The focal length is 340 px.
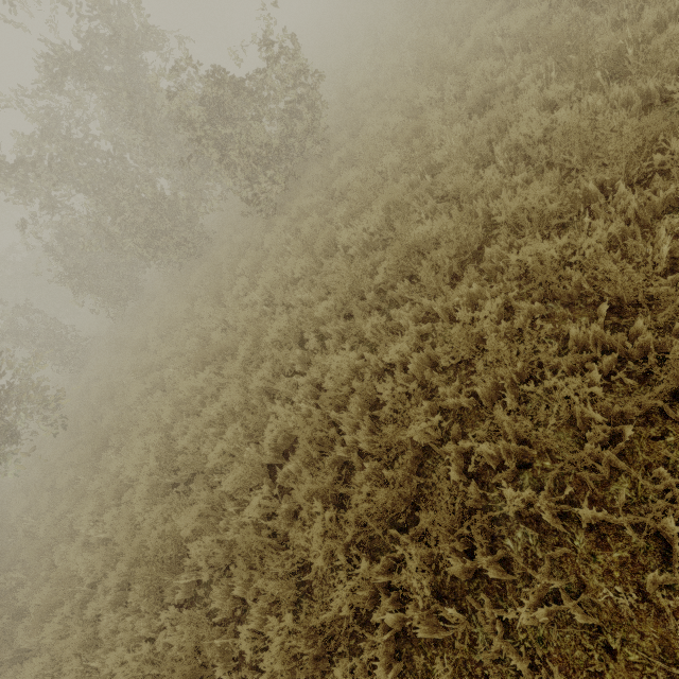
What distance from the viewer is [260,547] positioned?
3.92 meters

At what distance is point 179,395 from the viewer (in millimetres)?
7328

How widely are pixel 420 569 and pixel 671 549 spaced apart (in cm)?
183

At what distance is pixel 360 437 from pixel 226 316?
613 centimetres

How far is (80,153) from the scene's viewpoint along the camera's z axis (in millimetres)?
10633

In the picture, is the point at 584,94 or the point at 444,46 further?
the point at 444,46

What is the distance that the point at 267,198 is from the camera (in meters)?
10.1

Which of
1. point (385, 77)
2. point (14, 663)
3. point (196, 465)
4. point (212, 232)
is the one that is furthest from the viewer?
point (212, 232)

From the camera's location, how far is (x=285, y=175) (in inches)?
361

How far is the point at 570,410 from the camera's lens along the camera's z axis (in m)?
3.09

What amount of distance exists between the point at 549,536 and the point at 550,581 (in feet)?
1.52

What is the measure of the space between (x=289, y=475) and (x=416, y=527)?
2.22 m

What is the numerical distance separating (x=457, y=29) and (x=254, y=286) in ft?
27.0

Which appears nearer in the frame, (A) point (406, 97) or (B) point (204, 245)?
(A) point (406, 97)

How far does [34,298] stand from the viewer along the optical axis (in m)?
24.4

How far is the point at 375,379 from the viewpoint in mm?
4547

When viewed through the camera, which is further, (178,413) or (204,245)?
(204,245)

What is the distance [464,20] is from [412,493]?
11.5 meters

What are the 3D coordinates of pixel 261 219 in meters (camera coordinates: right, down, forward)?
(-2.32, -3.59, 10.11)

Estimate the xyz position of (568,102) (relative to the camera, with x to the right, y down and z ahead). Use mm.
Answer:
(3370, -3495, 5004)

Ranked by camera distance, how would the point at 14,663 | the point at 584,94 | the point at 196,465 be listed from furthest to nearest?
the point at 14,663
the point at 196,465
the point at 584,94

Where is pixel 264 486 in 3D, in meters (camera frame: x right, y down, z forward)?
(-1.00, 1.97, 4.55)

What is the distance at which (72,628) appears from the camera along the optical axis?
18.6ft
